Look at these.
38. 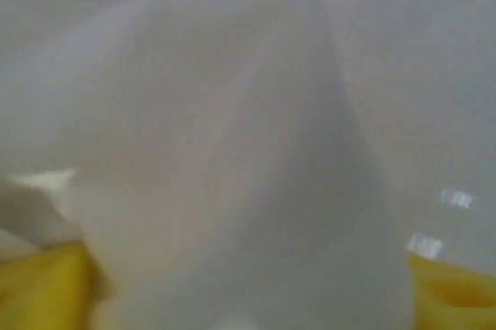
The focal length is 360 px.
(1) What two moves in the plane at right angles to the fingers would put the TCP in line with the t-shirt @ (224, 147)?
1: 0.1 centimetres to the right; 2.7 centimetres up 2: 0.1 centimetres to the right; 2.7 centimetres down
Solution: 1
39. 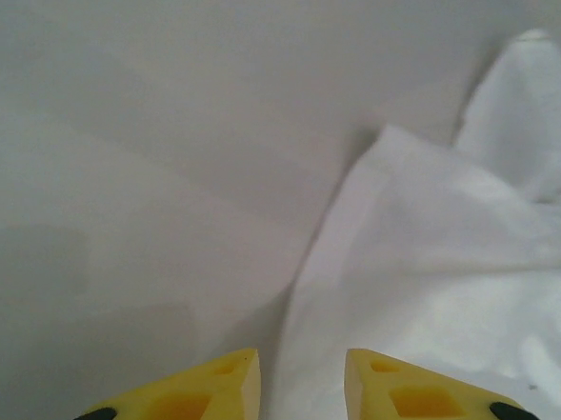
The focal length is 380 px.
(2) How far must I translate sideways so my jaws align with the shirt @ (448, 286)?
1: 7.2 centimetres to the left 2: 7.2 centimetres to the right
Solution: 2
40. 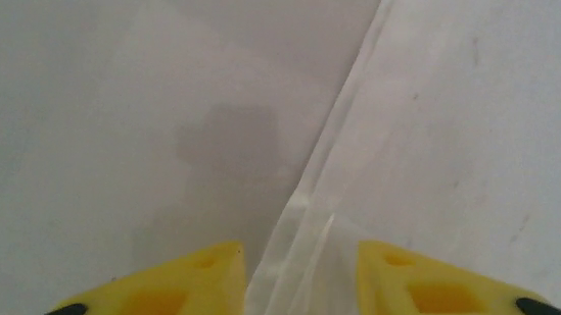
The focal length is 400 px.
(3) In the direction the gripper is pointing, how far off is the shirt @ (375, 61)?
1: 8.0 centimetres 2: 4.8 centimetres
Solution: 2
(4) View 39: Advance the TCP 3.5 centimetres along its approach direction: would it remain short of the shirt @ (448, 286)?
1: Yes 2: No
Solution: 1
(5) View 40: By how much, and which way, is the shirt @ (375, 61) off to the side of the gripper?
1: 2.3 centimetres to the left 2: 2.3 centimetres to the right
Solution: 2
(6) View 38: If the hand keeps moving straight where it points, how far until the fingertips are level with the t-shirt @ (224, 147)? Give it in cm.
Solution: 1.4 centimetres.
